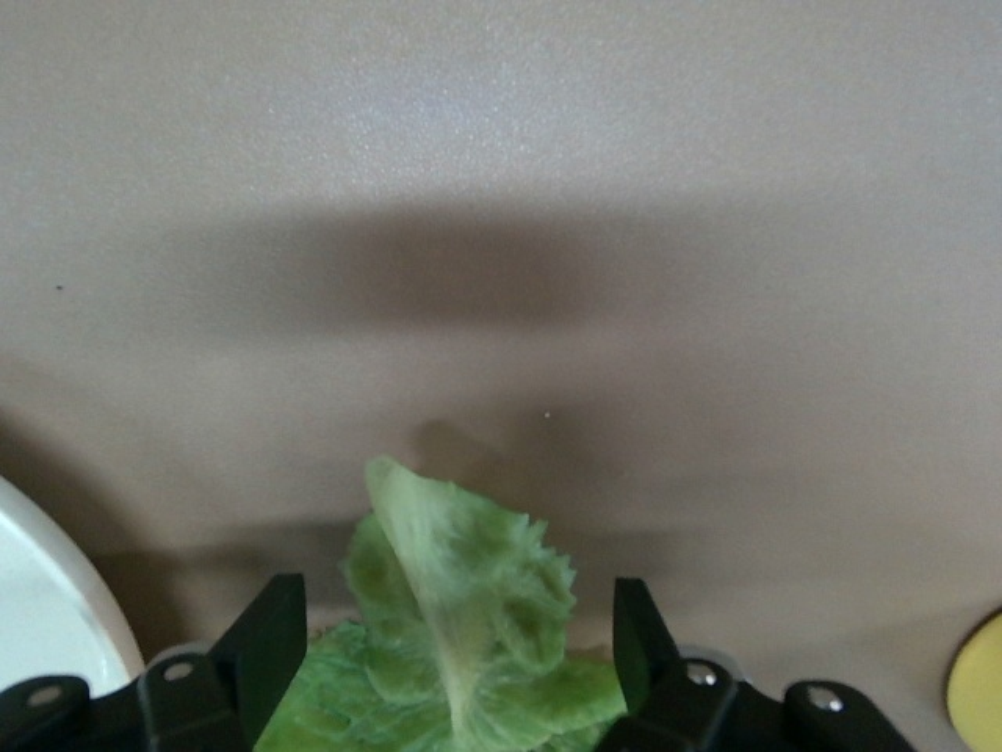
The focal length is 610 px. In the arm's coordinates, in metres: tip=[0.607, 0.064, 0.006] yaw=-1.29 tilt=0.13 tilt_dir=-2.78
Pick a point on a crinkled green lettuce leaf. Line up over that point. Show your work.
Crinkled green lettuce leaf: at (454, 665)
Going straight down, the gripper lands at: (464, 599)
Gap right in the image: about -0.003 m
Gap up in the image: about -0.013 m
Image right, in the arm's axes = (cos(yaw), sin(yaw)) = (cos(-1.29), sin(-1.29)) = (0.277, -0.961)
Image up, in the arm's axes = (-sin(yaw), cos(yaw)) = (0.961, 0.277)
Move = gap right * image right + gap up * image up = -0.003 * (0.277, -0.961) + (-0.013) * (0.961, 0.277) = (-0.013, -0.001) m
Target = tip + move = (0.607, 0.064) + (-0.013, -0.001) = (0.594, 0.063) m
Length of the move = sqrt((-0.013)^2 + (-0.001)^2) = 0.013 m
Already lined up (within 0.02 m)? 0.013 < 0.02, so yes
